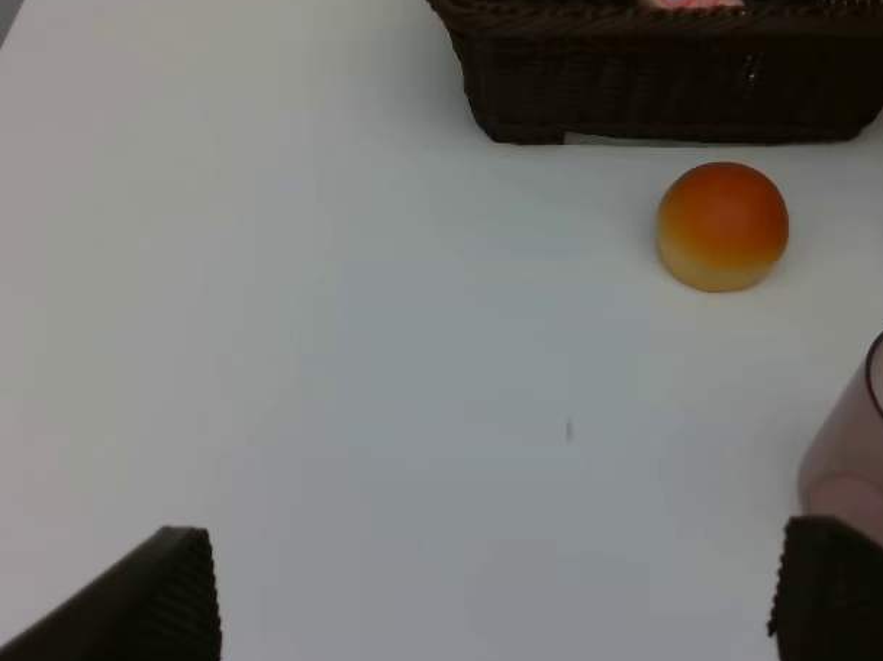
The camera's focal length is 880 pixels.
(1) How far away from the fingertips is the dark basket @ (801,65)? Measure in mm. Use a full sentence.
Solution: The distance separating the dark basket from the fingertips is 413 millimeters.
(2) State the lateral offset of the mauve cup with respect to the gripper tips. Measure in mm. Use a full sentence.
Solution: Seen from the wrist camera, the mauve cup is offset from the fingertips by 141 millimeters to the right.
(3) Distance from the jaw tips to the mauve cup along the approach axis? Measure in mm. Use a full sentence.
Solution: The approach depth from the fingertips to the mauve cup is about 177 millimeters.
